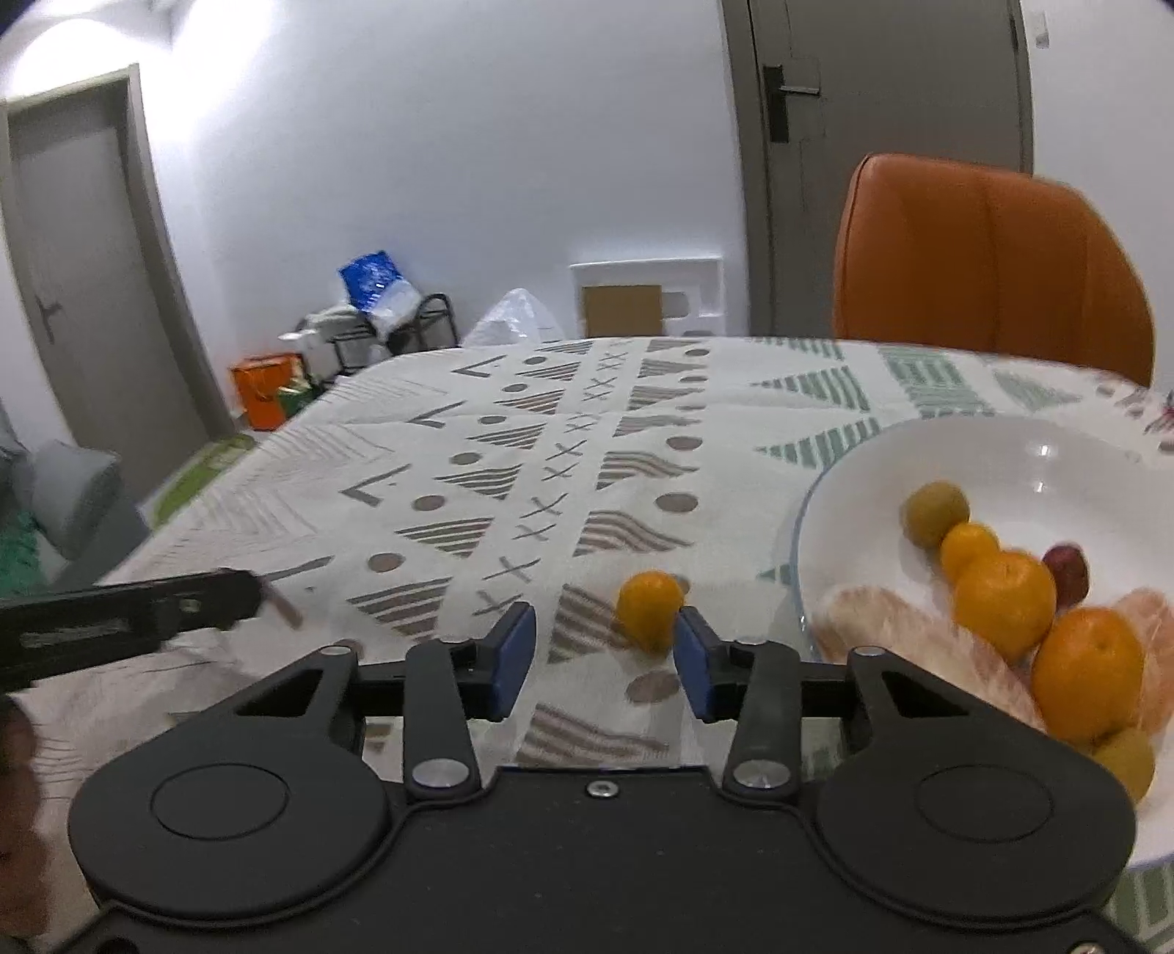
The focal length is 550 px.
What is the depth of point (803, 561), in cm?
15.9
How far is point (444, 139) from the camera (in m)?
1.458
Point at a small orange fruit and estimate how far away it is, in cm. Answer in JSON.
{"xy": [1004, 597], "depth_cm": 13.2}
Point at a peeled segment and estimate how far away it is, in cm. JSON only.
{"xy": [853, 617], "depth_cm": 13.0}
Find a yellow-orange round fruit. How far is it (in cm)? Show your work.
Location: (650, 601)
Edge pixels: (638, 645), (659, 570)
Apparent size = √((659 - 638)² + (645 - 570)²) = 78 px
Actual size ≈ 2.7 cm
Depth = focal length · actual size / apparent size = 550 · 2.7 / 78 = 19.0 cm
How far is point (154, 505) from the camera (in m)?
1.845
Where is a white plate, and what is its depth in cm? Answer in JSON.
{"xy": [1045, 485], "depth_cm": 18.6}
